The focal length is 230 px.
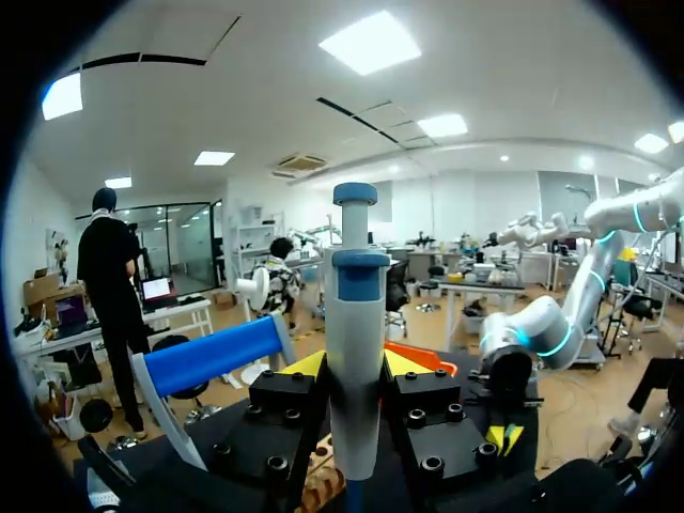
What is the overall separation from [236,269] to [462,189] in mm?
5153

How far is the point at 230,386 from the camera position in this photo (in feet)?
5.02

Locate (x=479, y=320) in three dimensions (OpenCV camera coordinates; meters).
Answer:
(1.345, 0.557, 2.103)

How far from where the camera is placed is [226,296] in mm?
3617

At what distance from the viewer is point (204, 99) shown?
140.0cm

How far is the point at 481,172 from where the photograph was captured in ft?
13.36

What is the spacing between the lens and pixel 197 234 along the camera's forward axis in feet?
15.50

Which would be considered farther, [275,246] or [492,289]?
[275,246]

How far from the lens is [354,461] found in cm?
8.1

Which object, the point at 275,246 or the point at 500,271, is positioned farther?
the point at 275,246

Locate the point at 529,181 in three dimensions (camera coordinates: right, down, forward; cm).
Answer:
(375.1, -183.8, 346.8)

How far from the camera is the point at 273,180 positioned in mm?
4867

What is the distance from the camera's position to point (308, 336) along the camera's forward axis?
255.0 cm

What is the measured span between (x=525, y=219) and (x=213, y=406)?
11.018 ft

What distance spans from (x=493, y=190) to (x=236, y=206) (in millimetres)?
5522

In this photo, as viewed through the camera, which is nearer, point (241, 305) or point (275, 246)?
point (275, 246)

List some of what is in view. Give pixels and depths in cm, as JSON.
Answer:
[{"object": "upright pipette", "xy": [355, 310], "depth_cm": 8.6}]

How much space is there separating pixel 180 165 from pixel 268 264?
2793 mm
